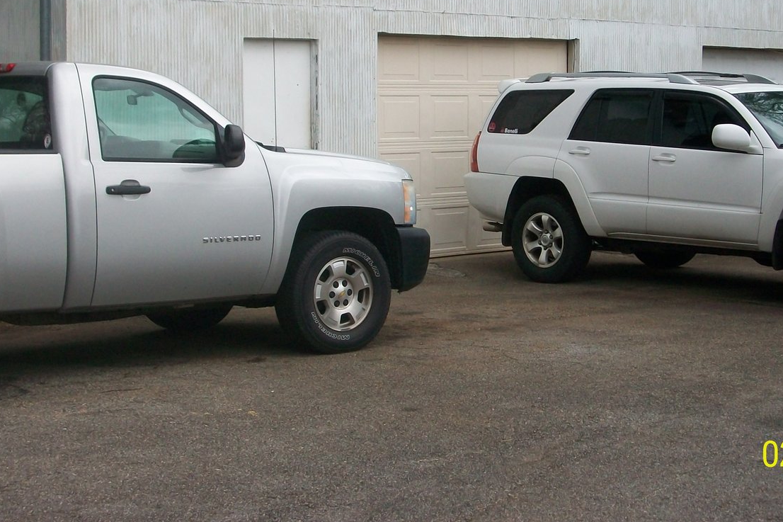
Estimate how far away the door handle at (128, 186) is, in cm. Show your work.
Edges: (106, 187), (150, 187)
Real span ~ 25.2 cm
Span in the image = 150 - 106 = 44 px
Focal length ~ 1640 px
Distance from the camera = focal length * real span / span in the image = 1640 * 25.2 / 44 = 939.3 cm
